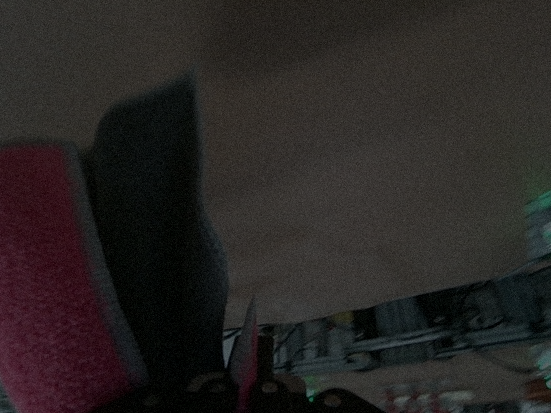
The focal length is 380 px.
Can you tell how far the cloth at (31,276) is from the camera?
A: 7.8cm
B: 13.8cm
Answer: B
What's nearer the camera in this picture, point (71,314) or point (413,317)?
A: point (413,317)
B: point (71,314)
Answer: B
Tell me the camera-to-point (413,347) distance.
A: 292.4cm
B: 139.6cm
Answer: B
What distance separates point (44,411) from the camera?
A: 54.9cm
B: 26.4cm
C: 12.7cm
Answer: C
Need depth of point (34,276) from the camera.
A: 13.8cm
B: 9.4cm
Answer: A
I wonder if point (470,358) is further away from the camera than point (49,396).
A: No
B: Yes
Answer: B
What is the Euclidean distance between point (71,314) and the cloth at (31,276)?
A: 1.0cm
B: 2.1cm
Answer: B
